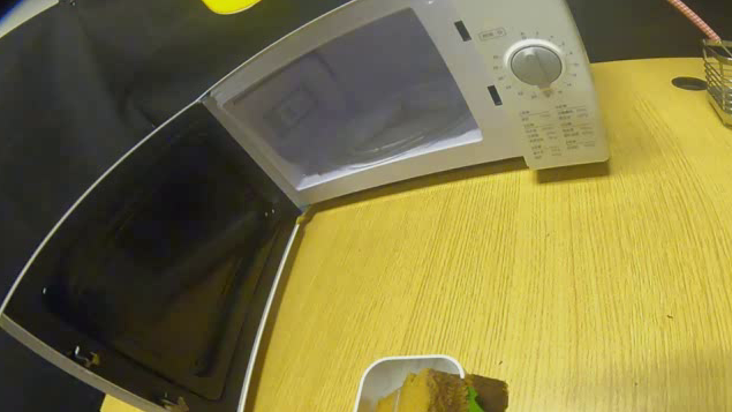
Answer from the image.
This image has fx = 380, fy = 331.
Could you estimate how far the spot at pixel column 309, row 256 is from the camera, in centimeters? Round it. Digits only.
46

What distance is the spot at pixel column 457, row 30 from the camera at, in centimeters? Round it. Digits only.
28

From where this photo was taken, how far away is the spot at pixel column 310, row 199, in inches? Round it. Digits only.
20

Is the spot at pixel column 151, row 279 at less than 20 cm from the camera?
no

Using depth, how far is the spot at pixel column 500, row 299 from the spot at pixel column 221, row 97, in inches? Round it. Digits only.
15

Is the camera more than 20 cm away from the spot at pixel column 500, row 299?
yes

